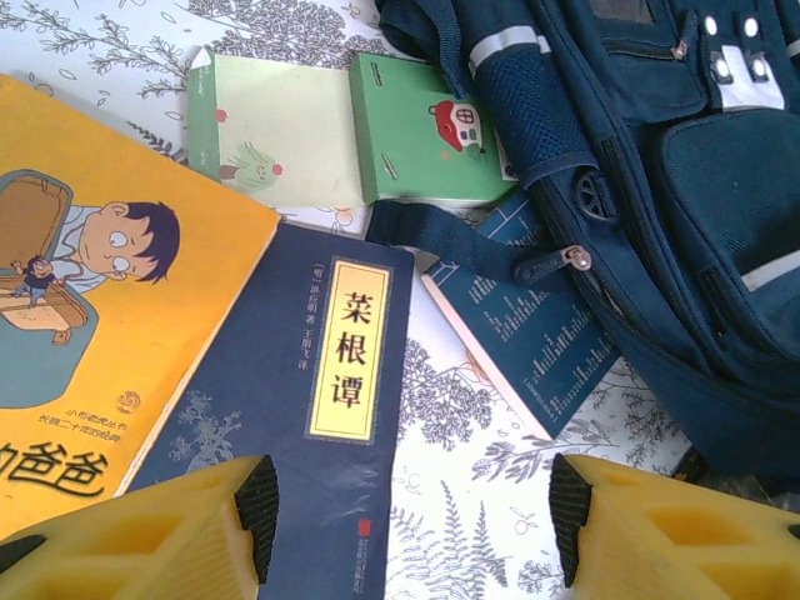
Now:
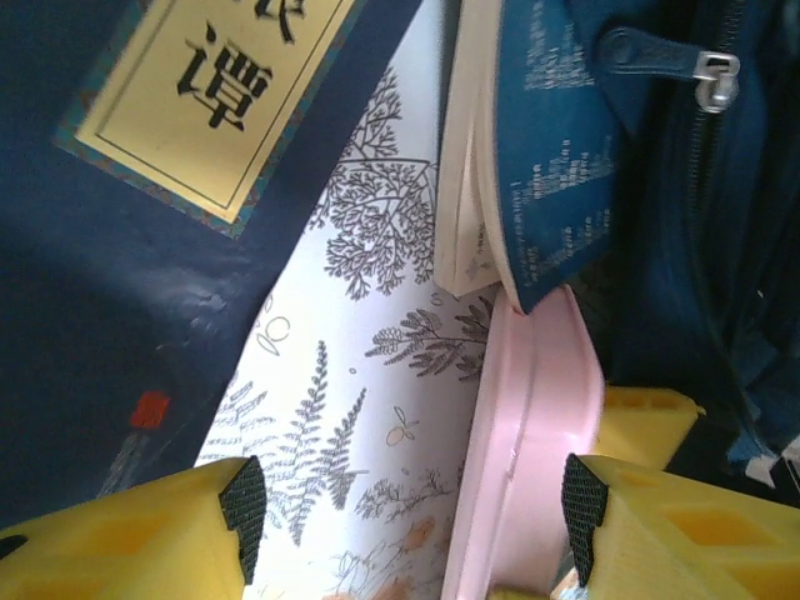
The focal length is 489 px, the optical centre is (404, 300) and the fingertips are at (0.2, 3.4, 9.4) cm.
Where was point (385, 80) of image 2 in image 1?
[413, 346]
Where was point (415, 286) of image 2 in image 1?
[483, 431]
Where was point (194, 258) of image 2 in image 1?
[360, 459]
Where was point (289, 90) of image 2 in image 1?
[370, 379]
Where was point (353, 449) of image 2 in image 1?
[493, 541]
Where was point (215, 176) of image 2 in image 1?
[357, 424]
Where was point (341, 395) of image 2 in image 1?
[469, 508]
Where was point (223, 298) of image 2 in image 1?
[376, 471]
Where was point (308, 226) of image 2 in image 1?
[406, 426]
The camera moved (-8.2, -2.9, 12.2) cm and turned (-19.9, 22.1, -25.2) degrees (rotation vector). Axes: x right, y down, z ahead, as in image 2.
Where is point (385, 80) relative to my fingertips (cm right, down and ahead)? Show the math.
In image 1: (413, 346)
Lens distortion: small
With the camera's turn undone = (413, 346) rotated by (19.9, -22.1, 25.2) degrees = (235, 128)
Shift in x = 235 - 385 = -150 px
Pixels from centre = 235 - 404 = -169 px
Depth = (focal length * move right - pixels from centre * move ahead) / shift = (489 * (-8.2) - (-169) * 12.2) / (-150) = (-4009.8 - (-2061.8)) / (-150) = -1948 / (-150) = 13.0 cm
Right of the camera = (x - centre x) * depth / focal length = (385 - 404) * 13.0 / 489 = -0.5 cm
Down from the camera = (y - centre y) * depth / focal length = (80 - 300) * 13.0 / 489 = -5.8 cm
From the fingertips = (right, down, depth) - fingertips = (-0.5, -5.8, 13.0) - (0.2, 3.4, 9.4) = (-0.7, -9.2, 3.6) cm
Between the fingers? no
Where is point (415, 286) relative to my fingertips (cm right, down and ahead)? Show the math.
In image 1: (483, 431)
Lens distortion: small
With the camera's turn undone = (483, 431) rotated by (19.9, -22.1, 25.2) degrees = (270, 242)
Shift in x = 270 - 415 = -145 px
Pixels from centre = 270 - 404 = -134 px
Depth = (focal length * move right - pixels from centre * move ahead) / shift = (489 * (-8.2) - (-134) * 12.2) / (-145) = (-4009.8 - (-1634.8)) / (-145) = -2375 / (-145) = 16.4 cm
Right of the camera = (x - centre x) * depth / focal length = (415 - 404) * 16.4 / 489 = 0.4 cm
Down from the camera = (y - centre y) * depth / focal length = (286 - 300) * 16.4 / 489 = -0.5 cm
From the fingertips = (right, down, depth) - fingertips = (0.4, -0.5, 16.4) - (0.2, 3.4, 9.4) = (0.2, -3.9, 7.0) cm
Between the fingers? no
